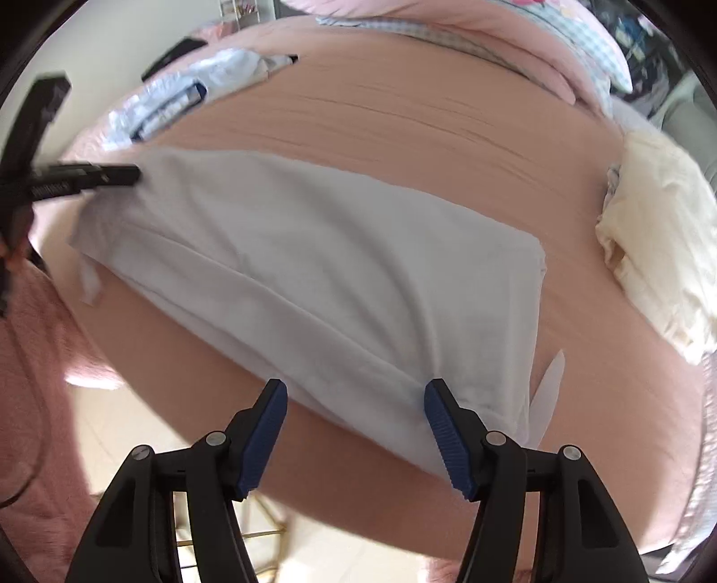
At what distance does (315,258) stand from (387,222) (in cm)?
5.2

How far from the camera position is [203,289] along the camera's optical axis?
0.519 feet

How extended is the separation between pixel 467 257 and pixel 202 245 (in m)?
0.18

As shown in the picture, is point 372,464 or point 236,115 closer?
point 372,464

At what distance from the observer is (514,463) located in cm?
6.0

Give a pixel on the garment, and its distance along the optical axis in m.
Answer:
[336,268], 0.157 m

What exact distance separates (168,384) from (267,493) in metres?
0.09

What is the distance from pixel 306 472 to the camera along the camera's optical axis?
0.422 ft

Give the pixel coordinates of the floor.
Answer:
[313, 547]

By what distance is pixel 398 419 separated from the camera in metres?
0.13

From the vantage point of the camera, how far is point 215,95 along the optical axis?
29.1cm

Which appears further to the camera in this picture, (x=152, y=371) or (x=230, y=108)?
(x=230, y=108)

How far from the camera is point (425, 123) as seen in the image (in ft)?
0.81

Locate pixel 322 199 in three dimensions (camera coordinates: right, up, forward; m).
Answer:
(-0.025, 0.079, 0.181)

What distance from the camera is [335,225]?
170 mm

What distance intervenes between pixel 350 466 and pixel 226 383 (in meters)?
0.09

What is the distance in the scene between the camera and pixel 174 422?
0.444 feet

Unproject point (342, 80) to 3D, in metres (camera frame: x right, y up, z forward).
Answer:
(-0.023, 0.340, 0.299)

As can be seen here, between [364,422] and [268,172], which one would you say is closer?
[364,422]
